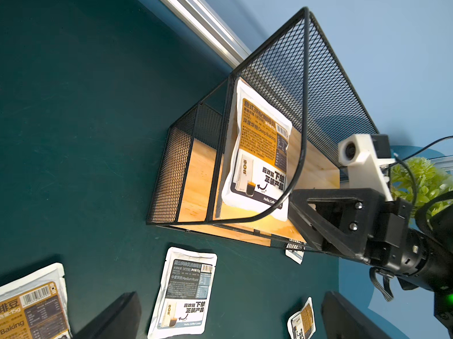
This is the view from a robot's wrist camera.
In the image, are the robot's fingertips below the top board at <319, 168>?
Yes.
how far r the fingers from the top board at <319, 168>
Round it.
Roughly 0.27 m.
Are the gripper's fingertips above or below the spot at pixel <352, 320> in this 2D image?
Above.
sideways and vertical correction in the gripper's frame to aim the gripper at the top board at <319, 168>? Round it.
Right: 0.14 m, down: 0.04 m.
